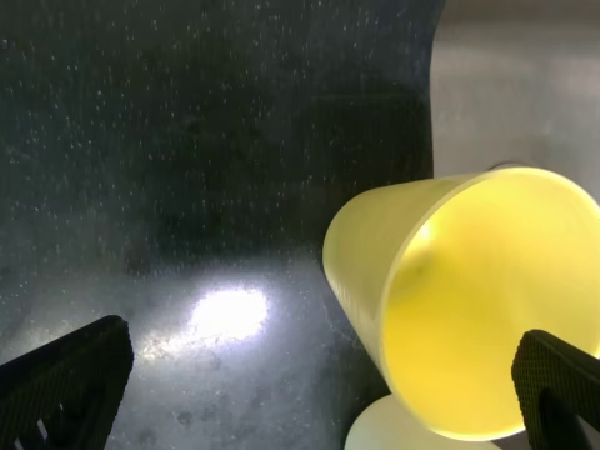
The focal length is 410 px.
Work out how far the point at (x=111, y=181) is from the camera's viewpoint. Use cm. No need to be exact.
16 cm
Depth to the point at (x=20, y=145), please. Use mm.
146 mm
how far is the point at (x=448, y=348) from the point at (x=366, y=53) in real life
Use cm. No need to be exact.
13 cm
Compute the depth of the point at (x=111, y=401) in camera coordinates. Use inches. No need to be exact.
4 in
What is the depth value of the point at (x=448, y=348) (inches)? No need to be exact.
6 in
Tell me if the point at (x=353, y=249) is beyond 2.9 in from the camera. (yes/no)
Yes
